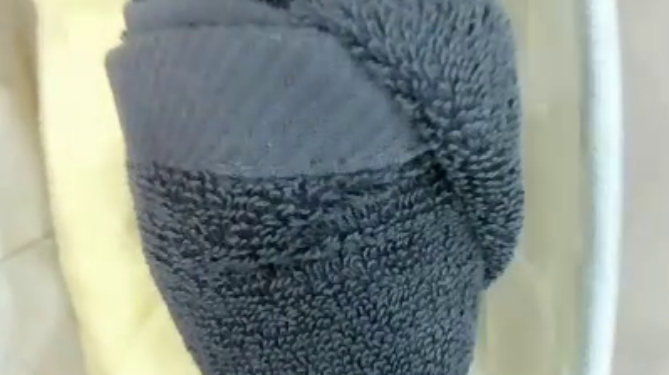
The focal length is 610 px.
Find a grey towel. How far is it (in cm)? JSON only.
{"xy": [312, 69], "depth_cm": 7.9}
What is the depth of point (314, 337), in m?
0.092
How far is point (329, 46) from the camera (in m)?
0.078
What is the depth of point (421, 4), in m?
0.078
